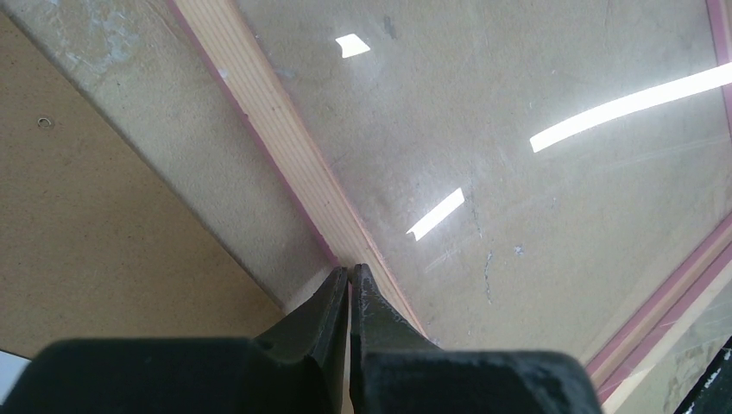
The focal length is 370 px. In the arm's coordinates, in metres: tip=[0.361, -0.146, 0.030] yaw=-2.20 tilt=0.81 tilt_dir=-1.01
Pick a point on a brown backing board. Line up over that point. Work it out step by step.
Brown backing board: pixel (117, 271)
Where the gripper would land: (338, 263)
Gap right in the picture ~ -0.082 m
Gap up in the picture ~ 0.004 m
Picture right, in the arm's axes = (cos(yaw), sin(yaw)) = (cos(-2.20), sin(-2.20)) = (-0.589, -0.808)
Picture up, in the arm's axes = (-sin(yaw), cos(yaw)) = (0.808, -0.589)
Move = gap right * picture right + gap up * picture up = -0.082 * (-0.589, -0.808) + 0.004 * (0.808, -0.589) = (0.052, 0.064) m
New position = tip + move = (0.361, -0.146) + (0.052, 0.064) = (0.413, -0.082) m
Distance to move = sqrt(0.052**2 + 0.064**2) = 0.082 m
Lined up before moving (within 0.02 m)? 0.082 >= 0.02, so no
